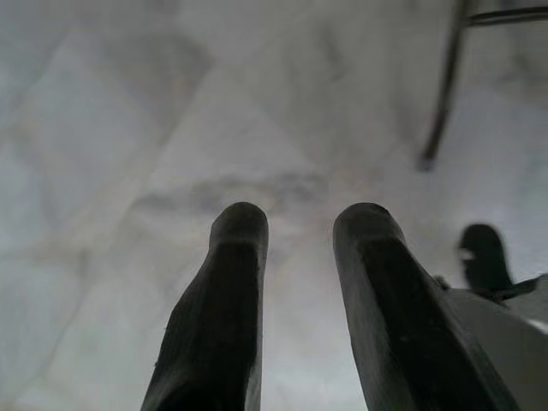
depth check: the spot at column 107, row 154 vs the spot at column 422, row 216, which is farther spot at column 107, row 154
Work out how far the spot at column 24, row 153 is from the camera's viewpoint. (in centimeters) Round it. 81
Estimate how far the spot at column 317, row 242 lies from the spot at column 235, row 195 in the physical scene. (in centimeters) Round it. 17
